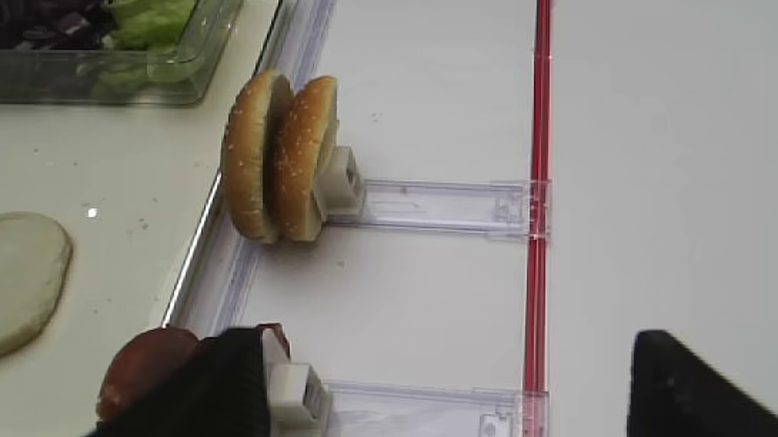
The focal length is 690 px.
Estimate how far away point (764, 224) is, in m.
0.392
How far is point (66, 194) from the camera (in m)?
0.429
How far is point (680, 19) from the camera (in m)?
0.498
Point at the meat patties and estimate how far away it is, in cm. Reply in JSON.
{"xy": [146, 369], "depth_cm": 29.0}
